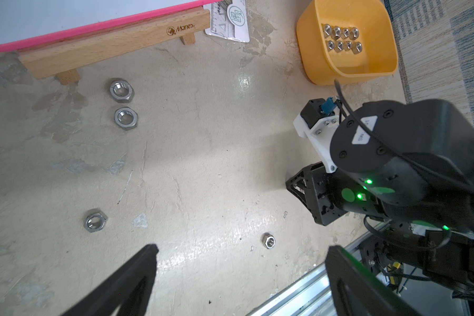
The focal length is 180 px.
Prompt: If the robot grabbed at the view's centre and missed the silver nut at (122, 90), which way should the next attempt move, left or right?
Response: left

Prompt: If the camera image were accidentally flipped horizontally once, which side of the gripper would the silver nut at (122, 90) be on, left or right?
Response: right

